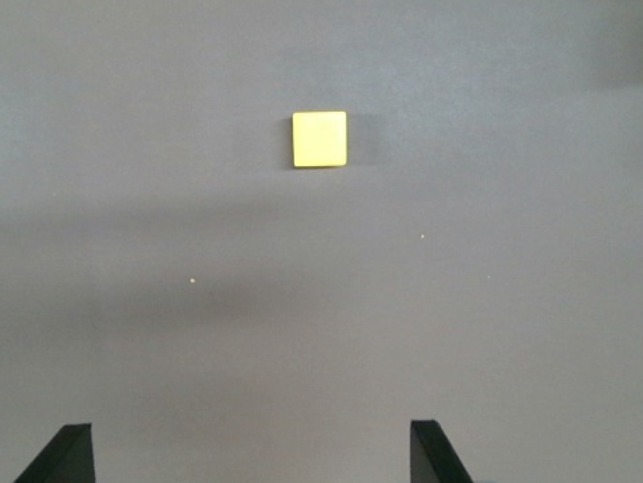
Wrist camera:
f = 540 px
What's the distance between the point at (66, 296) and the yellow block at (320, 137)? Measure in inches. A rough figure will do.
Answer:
That's roughly 13in.
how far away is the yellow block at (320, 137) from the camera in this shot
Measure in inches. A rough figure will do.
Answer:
I'd say 20in.
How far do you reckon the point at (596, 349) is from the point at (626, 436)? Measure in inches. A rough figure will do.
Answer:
Straight line: 4in.
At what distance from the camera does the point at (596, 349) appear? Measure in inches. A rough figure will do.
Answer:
Estimated at 23in.
